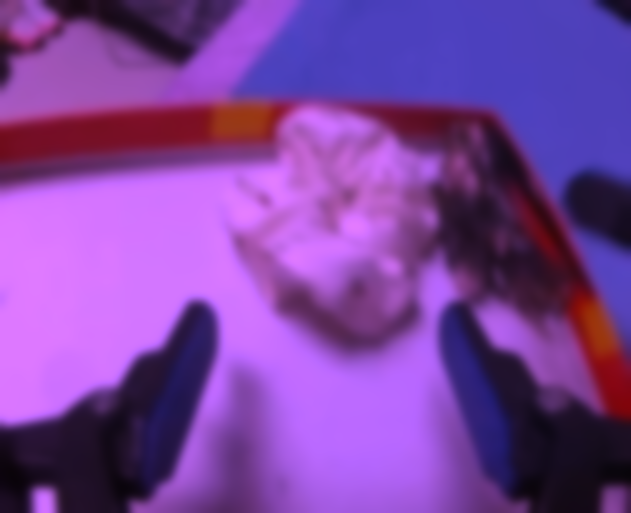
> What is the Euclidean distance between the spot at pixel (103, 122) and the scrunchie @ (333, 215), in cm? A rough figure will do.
10 centimetres
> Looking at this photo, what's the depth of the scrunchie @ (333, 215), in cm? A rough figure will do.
16 centimetres
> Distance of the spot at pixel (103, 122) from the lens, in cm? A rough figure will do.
16 centimetres
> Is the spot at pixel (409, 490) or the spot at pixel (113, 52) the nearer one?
the spot at pixel (409, 490)
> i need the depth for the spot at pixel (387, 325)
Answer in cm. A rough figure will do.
16 centimetres
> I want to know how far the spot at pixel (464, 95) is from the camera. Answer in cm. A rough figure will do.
26 centimetres
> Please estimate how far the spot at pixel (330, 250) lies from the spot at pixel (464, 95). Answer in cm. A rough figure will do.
17 centimetres
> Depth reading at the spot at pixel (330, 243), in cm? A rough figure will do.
14 centimetres
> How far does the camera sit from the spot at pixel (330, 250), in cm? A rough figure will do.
14 centimetres
